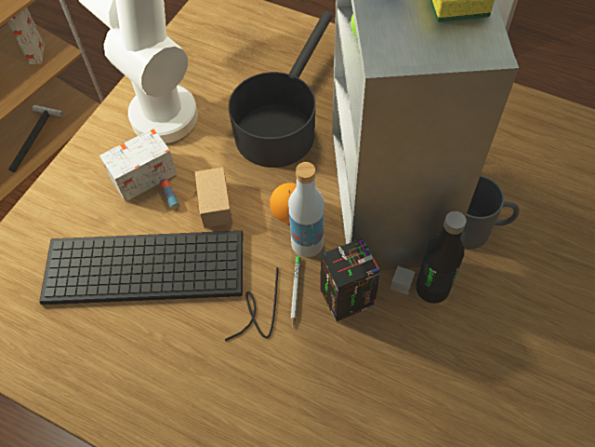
what's the real distance the pot @ (277, 111) to the keyboard @ (143, 267)
Answer in meters. Straight line: 0.440m.
How far into the scene is the spot at (520, 226), counting from the camera in meters? The camera is 1.243m from the spot at (520, 226).
Is it the case that the pot @ (277, 111) lies farther from the camera than the box @ (349, 279)? Yes
Between the bottle @ (442, 260) and the box @ (349, 279), how far is it in meters? 0.149m or so.
Determine whether the bottle @ (442, 260) or the keyboard @ (143, 267) is closer to the camera. The bottle, by the look of it.
What depth does the camera see the spot at (391, 139) at in meters? The spot at (391, 139) sits about 0.879m away.
What distance is the spot at (481, 234) from the camera at in meters? It's about 1.176m away.
Give me the depth of the spot at (252, 340). Answer in meters. Approximately 1.140m.
